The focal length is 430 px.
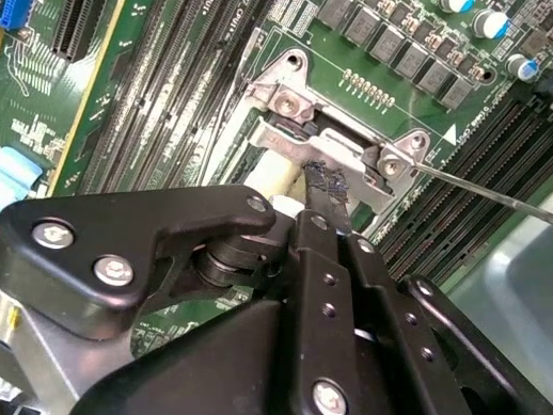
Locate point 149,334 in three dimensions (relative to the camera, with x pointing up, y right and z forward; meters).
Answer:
(-0.065, -0.064, 0.213)

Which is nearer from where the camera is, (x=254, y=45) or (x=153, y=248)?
(x=153, y=248)

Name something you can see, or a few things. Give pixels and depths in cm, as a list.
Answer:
- cover [295,141]: 15.6 cm
- thin locking lever [498,196]: 12.0 cm

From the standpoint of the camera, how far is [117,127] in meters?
0.157

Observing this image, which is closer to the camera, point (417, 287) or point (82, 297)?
point (82, 297)

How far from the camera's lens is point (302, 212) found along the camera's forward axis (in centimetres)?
12.4

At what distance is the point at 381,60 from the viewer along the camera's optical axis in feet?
0.465

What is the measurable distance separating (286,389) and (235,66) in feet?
0.381

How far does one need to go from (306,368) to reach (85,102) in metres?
0.100

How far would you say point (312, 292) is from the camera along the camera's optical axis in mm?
84

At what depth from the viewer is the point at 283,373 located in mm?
65

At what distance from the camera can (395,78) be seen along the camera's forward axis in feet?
0.497

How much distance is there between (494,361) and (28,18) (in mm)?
173

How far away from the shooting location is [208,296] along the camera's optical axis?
10.9 cm

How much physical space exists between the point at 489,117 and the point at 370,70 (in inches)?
1.94

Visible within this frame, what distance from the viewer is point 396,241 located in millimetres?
183

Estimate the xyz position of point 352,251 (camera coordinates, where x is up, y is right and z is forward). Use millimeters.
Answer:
(-12, 22, 119)

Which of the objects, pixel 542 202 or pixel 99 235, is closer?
pixel 99 235
